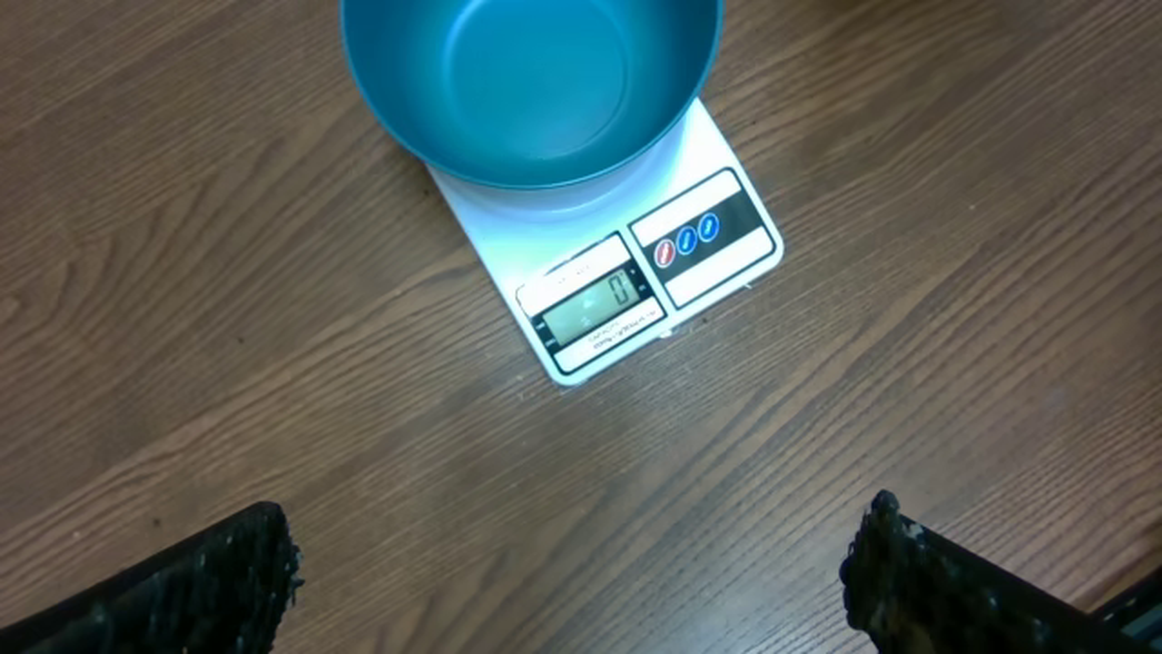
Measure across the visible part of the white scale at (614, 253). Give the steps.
Physical size ≈ 15.2 cm
Edges: (496, 283), (731, 149)
Size in pixels = √((731 − 496)² + (283 − 149)²) = 271 px
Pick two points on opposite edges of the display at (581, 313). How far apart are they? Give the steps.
Physical size ≈ 5.2 cm
Edges: (552, 331), (632, 283)
Size in pixels = √((632 − 552)² + (331 − 283)²) = 93 px
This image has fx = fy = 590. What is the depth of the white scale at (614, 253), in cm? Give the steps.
Distance = focal length × physical size / size in pixels = 590 × 15.2 / 271 = 33.1 cm
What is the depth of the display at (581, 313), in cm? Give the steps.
Distance = focal length × physical size / size in pixels = 590 × 5.2 / 93 = 33.0 cm
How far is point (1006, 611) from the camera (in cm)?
6.5
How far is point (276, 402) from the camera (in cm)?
34.4
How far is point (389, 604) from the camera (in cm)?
33.6
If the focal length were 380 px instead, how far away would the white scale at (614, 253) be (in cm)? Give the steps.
Distance = focal length × physical size / size in pixels = 380 × 15.2 / 271 = 21.3 cm
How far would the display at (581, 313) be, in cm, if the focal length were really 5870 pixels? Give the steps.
Distance = focal length × physical size / size in pixels = 5870 × 5.2 / 93 = 328.2 cm
